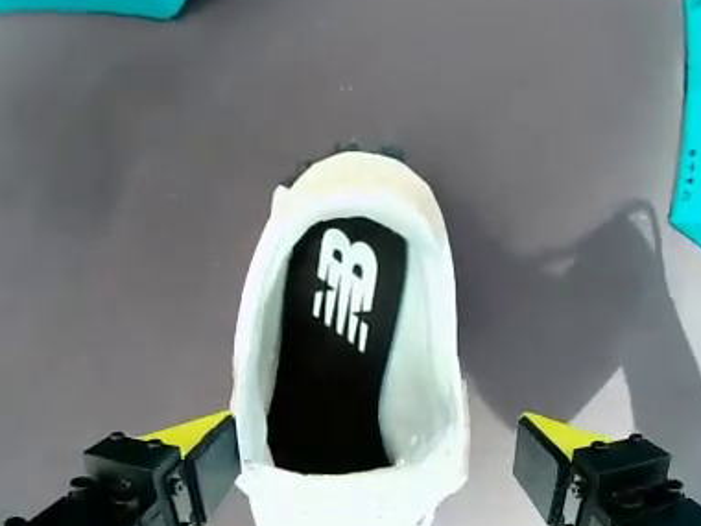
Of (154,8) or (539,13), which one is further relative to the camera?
(539,13)

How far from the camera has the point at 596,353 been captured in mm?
244

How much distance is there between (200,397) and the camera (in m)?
0.23

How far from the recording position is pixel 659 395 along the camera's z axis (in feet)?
0.82

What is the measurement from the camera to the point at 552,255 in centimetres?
23.7

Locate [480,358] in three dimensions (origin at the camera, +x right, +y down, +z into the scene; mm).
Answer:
(85, 63, 240)

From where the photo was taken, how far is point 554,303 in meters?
0.24

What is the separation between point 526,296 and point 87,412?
333mm

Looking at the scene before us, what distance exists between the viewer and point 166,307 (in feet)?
0.75

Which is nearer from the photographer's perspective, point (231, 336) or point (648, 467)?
point (648, 467)

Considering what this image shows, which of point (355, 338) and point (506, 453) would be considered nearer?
point (355, 338)

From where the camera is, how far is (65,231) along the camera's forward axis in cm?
22.3

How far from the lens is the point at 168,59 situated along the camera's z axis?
21.8 cm

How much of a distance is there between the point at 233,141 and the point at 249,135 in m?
0.01

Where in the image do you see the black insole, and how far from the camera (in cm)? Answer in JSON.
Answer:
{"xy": [334, 334], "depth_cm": 19.2}

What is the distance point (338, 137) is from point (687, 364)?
36.1 centimetres

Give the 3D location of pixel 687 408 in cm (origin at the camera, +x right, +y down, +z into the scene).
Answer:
(32.9, 14.1, 25.4)

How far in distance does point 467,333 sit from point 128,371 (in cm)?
23.3
